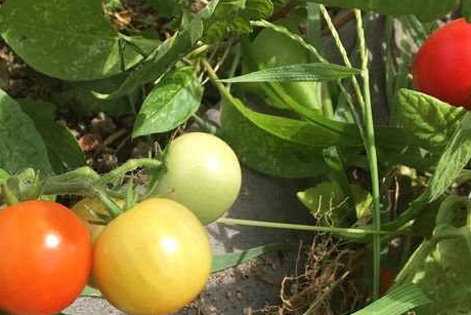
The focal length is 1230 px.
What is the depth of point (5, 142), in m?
0.342
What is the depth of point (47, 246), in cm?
26.5
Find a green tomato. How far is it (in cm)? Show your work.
Pixel: (200, 175)
Endpoints: (178, 135), (222, 214)
Size in the image = √((222 − 178)² + (214 − 135)²) = 90 px
Physical size ≈ 2.3 cm
Depth = focal length × physical size / size in the image = 1230 × 2.3 / 90 = 31.4 cm
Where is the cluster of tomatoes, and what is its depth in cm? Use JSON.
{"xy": [66, 253], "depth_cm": 26.9}
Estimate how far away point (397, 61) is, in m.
0.373
